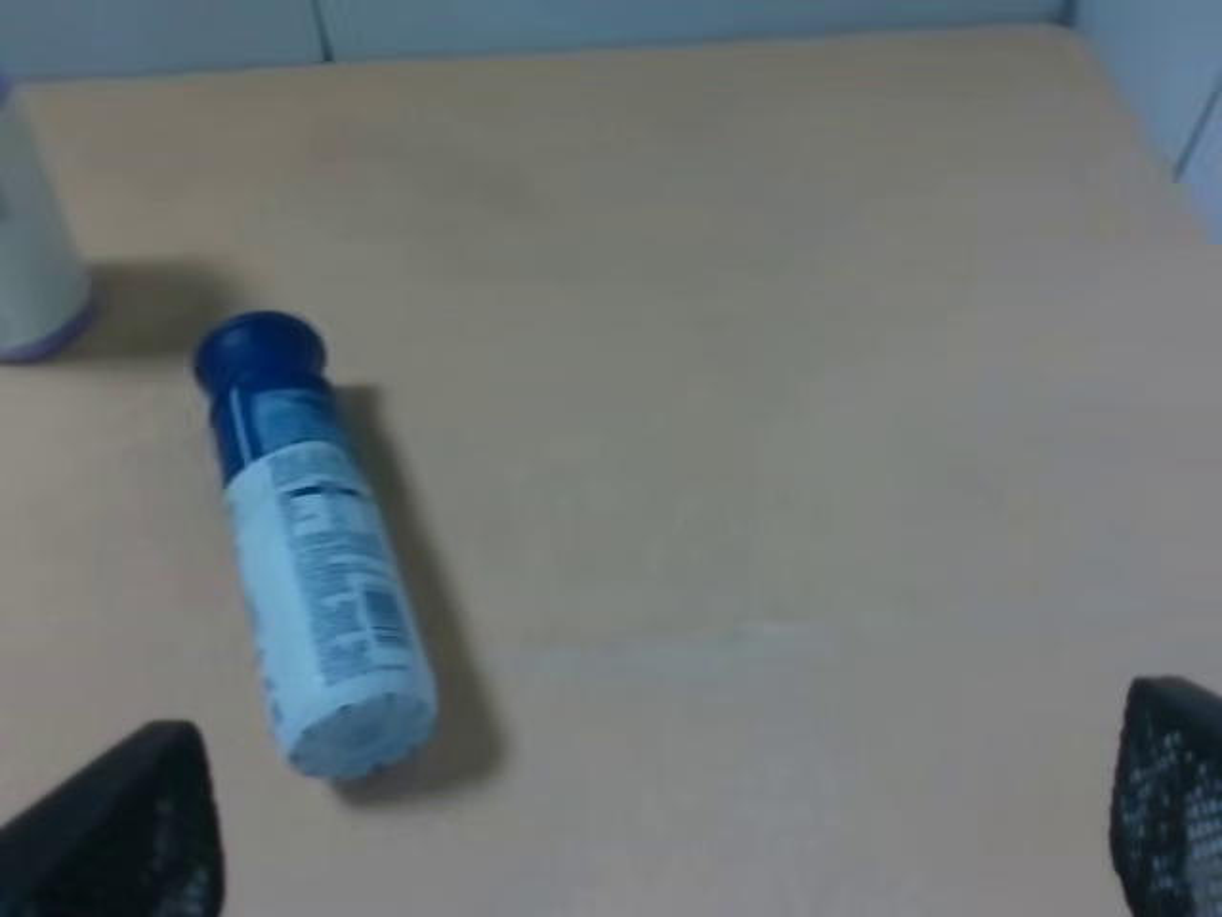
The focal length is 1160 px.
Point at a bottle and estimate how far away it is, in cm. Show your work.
Position in the image: (350, 688)
Edge pixels: (239, 564), (380, 521)
Apparent size = sqrt((380 - 239)^2 + (564 - 521)^2) = 147 px
Actual size ≈ 4.7 cm
Depth = focal length * actual size / apparent size = 1160 * 4.7 / 147 = 37.1 cm
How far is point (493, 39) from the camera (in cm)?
64.4
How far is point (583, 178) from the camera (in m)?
0.577
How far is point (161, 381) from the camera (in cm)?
48.3
